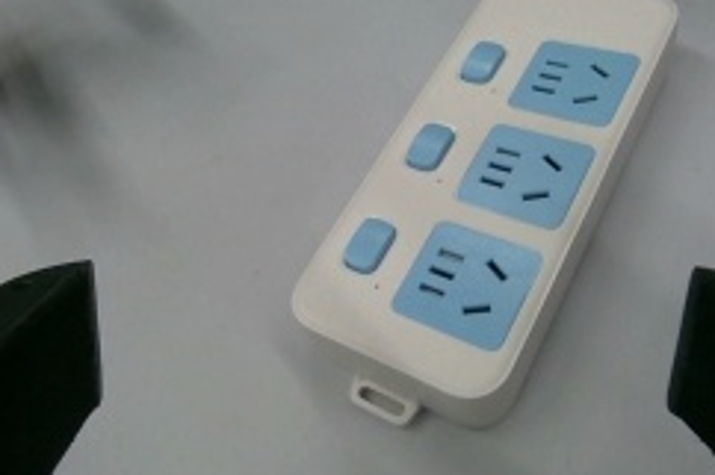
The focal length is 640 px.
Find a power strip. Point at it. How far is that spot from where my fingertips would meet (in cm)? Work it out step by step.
Where the fingertips would meet: at (368, 288), depth: about 11.2 cm
Power strip: at (429, 290), depth: about 18.7 cm
Ahead = object depth - fingertip depth = 18.7 - 11.2 = 7.5 cm
Right of the fingertips: about 2.4 cm
Down from the fingertips: about 0.6 cm
Straight-line distance = sqrt(ahead^2 + right^2 + down^2) = sqrt(7.5^2 + 2.4^2 + 0.6^2) = 7.9 cm
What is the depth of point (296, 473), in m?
0.198
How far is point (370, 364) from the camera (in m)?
0.185
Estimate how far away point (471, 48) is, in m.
0.236
